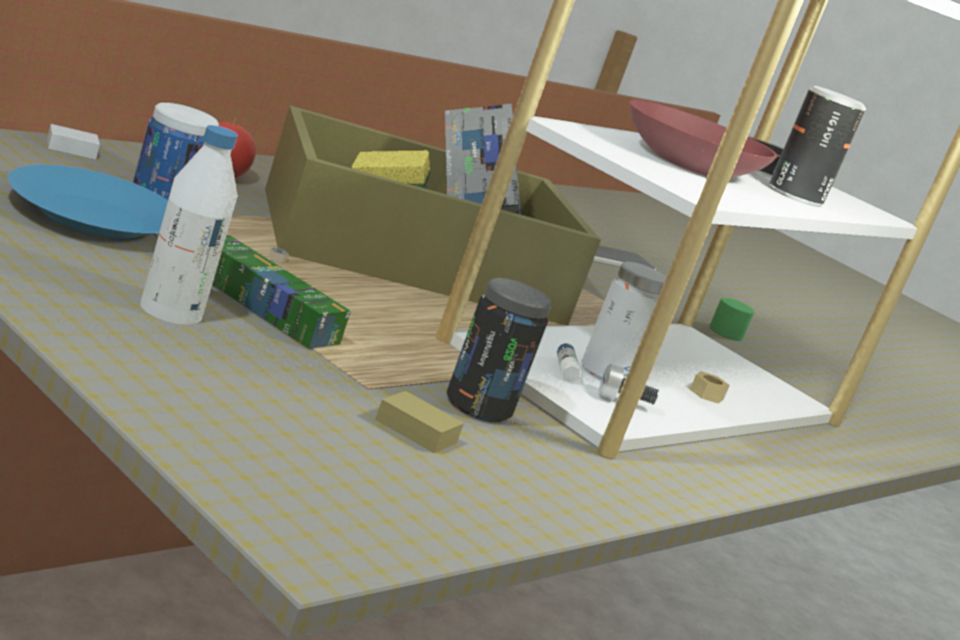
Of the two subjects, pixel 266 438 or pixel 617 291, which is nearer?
pixel 266 438

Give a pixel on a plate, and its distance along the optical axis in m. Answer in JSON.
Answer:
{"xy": [90, 200], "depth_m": 1.546}

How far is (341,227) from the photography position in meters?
1.612

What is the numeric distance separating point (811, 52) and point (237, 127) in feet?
8.104

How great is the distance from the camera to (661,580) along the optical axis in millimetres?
2915

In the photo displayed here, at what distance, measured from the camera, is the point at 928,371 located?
214.4 centimetres

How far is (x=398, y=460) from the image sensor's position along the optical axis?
1.196 metres

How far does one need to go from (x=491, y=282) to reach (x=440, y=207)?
32.2cm

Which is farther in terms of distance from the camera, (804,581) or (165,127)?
(804,581)

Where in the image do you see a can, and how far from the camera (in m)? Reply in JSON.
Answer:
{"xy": [816, 146], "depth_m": 1.491}

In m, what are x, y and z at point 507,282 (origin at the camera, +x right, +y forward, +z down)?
(0.027, 1.346, -0.037)

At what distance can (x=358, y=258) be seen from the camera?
5.354 feet

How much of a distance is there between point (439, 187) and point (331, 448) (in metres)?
0.769

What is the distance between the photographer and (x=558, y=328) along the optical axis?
1655 mm

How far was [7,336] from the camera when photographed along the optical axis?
3.908 ft

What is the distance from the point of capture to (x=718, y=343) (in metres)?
1.831

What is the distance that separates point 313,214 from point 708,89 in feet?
8.373

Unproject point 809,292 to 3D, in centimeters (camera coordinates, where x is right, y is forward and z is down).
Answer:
(58.0, 238.7, -4.8)

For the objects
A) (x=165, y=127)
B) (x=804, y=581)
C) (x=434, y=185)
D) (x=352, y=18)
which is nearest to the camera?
(x=165, y=127)
